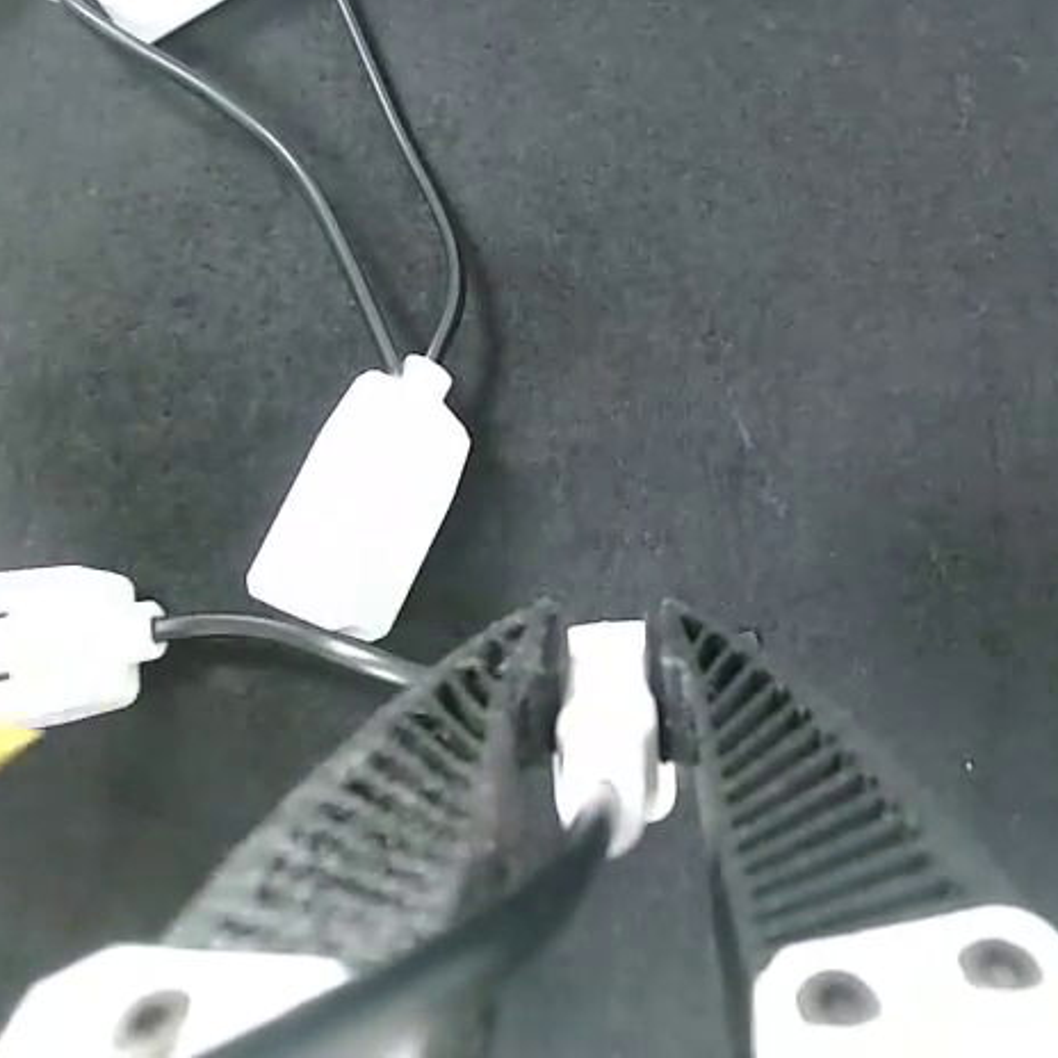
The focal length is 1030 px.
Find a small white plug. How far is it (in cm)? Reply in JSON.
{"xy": [609, 739], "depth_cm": 11.7}
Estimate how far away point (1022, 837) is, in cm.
20.3
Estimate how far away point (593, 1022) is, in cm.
19.9
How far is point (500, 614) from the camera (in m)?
0.216
